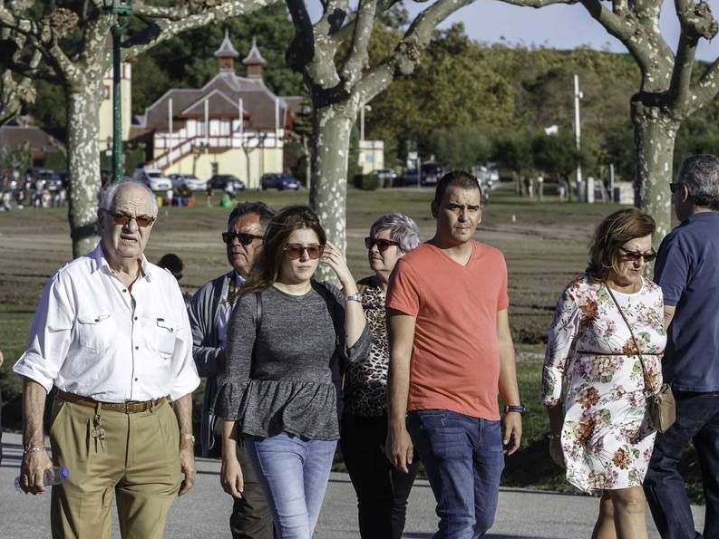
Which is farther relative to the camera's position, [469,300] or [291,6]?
[291,6]

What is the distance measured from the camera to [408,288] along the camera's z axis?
6.44 metres

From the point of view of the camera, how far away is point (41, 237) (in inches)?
1932

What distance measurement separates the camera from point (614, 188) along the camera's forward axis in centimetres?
7343

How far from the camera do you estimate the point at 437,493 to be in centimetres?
643

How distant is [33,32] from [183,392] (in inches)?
464

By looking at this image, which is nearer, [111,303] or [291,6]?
[111,303]

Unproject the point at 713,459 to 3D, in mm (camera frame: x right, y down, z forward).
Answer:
(1592, 858, 7378)

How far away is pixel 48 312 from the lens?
5.81 m

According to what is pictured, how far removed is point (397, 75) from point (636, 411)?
31.2 ft

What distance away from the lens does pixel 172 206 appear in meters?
73.0

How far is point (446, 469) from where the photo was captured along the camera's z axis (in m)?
6.37

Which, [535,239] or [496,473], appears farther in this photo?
[535,239]

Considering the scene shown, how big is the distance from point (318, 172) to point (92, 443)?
1013 cm

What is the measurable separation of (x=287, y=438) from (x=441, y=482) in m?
0.66

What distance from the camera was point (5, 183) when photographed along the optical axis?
238 feet

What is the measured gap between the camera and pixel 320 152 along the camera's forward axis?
15717 mm

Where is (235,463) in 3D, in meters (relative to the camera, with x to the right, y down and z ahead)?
(-0.48, 0.75, 6.23)

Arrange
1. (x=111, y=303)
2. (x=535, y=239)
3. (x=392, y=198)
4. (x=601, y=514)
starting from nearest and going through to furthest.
1. (x=111, y=303)
2. (x=601, y=514)
3. (x=535, y=239)
4. (x=392, y=198)

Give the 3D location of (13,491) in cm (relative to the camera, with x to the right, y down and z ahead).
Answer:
(-233, 149, 1082)

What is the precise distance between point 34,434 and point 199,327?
1.58 meters

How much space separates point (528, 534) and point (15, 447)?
553 cm

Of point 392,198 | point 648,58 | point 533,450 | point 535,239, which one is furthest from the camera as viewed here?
point 392,198
